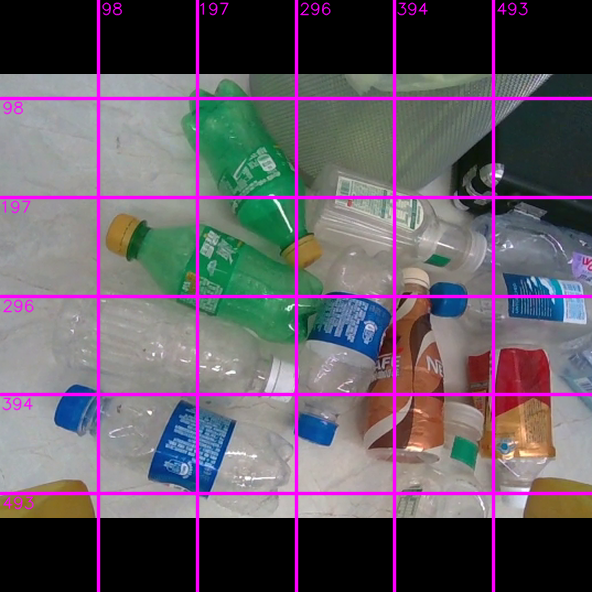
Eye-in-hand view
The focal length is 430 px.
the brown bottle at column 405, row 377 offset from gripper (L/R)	Right by 75 mm
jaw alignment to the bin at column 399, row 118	Right by 65 mm and up by 79 mm
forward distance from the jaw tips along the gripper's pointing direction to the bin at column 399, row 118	262 mm
